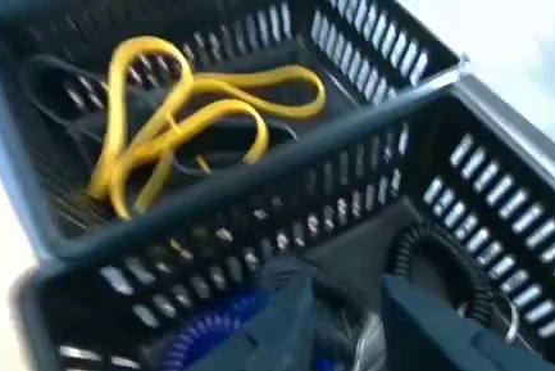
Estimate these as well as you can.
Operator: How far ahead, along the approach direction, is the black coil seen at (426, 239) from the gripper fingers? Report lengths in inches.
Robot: 2.8 in along the approach axis.
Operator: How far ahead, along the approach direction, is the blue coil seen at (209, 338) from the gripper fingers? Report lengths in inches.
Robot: 1.6 in along the approach axis.
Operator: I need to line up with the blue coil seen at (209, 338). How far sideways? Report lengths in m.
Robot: Something like 0.051 m to the left.
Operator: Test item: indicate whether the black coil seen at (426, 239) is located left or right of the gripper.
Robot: Right, I think.
